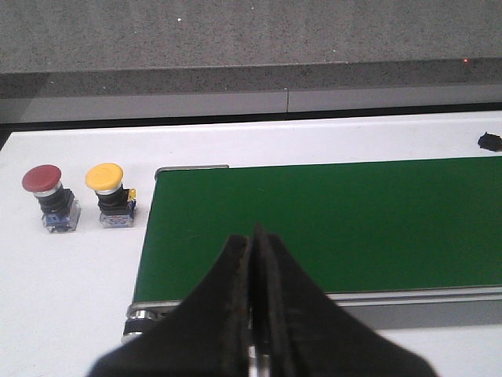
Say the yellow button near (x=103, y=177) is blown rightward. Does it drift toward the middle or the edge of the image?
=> the middle
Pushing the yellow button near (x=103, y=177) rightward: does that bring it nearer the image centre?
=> yes
